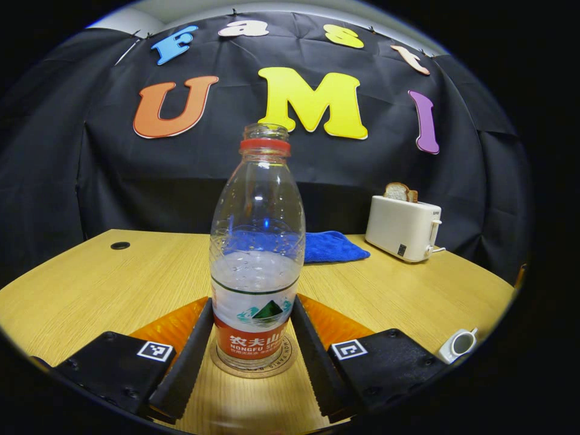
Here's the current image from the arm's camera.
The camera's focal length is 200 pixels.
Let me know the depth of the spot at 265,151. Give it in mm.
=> 99 mm
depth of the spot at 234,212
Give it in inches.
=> 3.7 in
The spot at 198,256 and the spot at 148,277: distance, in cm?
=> 12.2 cm
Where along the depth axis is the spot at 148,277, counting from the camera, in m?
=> 0.237 m
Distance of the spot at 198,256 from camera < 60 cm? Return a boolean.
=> true
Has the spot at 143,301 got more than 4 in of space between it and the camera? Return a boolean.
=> true
